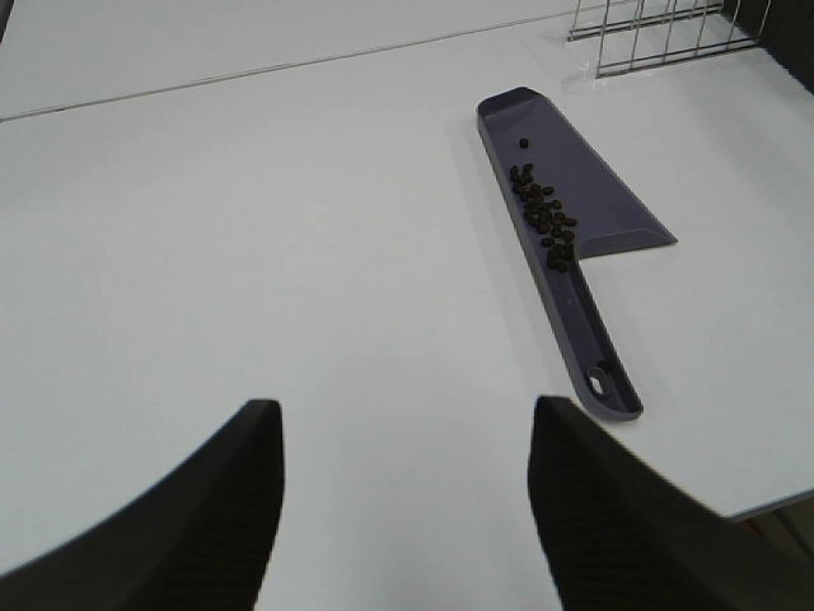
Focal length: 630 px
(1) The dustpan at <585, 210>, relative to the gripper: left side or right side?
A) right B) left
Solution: A
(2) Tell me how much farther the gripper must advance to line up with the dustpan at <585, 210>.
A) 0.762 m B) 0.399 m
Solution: B
